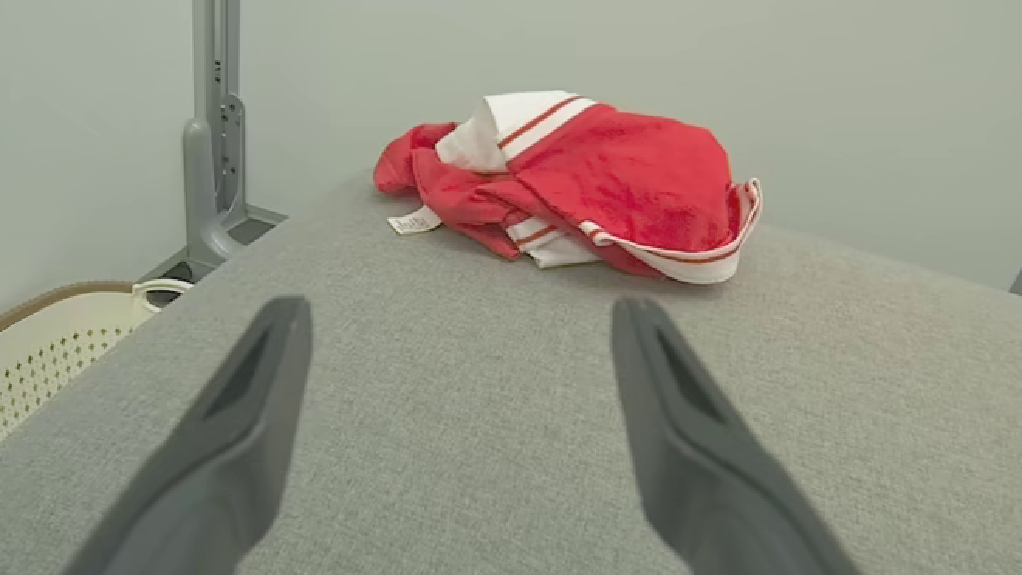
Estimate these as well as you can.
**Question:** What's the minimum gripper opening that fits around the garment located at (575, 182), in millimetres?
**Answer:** Something like 102 millimetres.

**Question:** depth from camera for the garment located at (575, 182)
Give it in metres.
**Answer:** The camera is 0.447 metres from the garment located at (575, 182).

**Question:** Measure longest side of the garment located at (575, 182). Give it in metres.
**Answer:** Approximately 0.237 metres.

